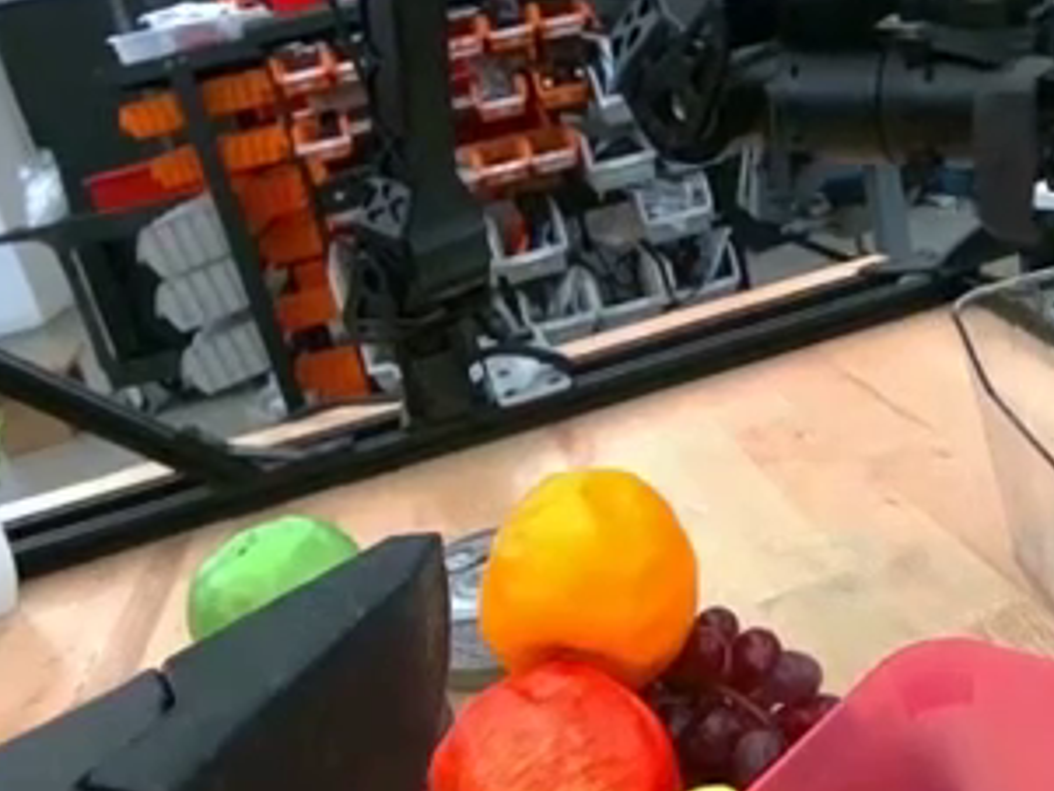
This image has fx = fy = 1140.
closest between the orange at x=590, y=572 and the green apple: the orange
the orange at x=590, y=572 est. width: 6.5 cm
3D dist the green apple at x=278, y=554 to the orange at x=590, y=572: 18.2 cm
